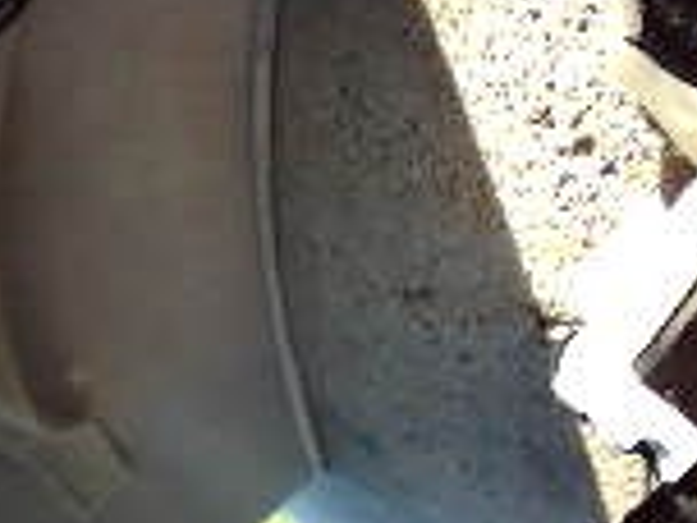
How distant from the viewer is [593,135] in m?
0.05

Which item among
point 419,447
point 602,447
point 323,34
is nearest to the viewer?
point 602,447

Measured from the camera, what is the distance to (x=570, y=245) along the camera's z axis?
0.06 m

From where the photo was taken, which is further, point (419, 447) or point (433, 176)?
point (419, 447)

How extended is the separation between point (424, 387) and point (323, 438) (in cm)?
9.7

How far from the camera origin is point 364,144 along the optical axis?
94mm

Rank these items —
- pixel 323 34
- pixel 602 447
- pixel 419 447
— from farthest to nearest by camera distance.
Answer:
pixel 419 447 → pixel 323 34 → pixel 602 447

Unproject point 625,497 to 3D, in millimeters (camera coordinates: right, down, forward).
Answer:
(74, 69, 64)

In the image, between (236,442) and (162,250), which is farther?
(236,442)

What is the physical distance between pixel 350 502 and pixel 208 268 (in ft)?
0.58

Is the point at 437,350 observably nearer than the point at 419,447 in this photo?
Yes

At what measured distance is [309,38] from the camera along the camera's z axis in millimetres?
101

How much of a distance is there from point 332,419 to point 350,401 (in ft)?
0.09

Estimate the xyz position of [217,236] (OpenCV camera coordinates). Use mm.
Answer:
(-44, -9, 119)

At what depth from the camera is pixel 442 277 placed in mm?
88

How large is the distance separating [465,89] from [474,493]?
134 millimetres

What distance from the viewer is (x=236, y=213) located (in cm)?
12.2

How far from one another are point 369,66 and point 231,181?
0.06 m

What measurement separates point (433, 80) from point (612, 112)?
40 millimetres

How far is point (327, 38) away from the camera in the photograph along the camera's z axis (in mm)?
95

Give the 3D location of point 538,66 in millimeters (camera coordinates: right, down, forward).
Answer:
(34, -40, 57)

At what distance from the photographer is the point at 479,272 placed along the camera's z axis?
0.260 ft

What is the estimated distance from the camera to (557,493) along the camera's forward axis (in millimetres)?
81
